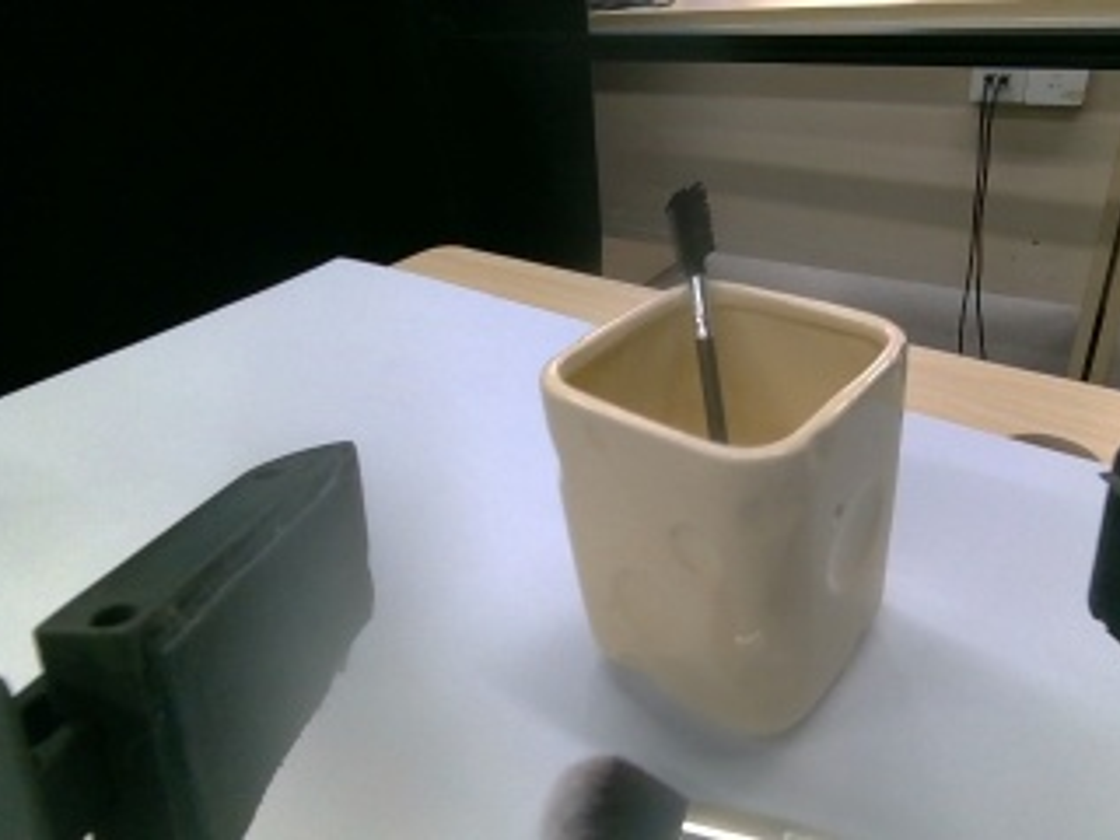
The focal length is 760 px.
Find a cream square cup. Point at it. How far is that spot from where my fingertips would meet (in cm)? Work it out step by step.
Where the fingertips would meet: at (720, 463), depth ≈ 11.2 cm
Cream square cup: at (726, 533), depth ≈ 17.9 cm
Forward = object depth - fingertip depth = 17.9 - 11.2 = 6.7 cm
Right of the fingertips ≈ 0.7 cm
Down from the fingertips ≈ 2.1 cm
Straight-line distance = √(forward² + right² + down²) = √(6.7² + 0.7² + 2.1²) = 7.1 cm
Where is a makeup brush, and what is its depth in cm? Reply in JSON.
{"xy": [617, 803], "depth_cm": 19.0}
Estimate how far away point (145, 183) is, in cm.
101.4
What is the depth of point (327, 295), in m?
0.565
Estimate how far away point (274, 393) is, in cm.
44.2
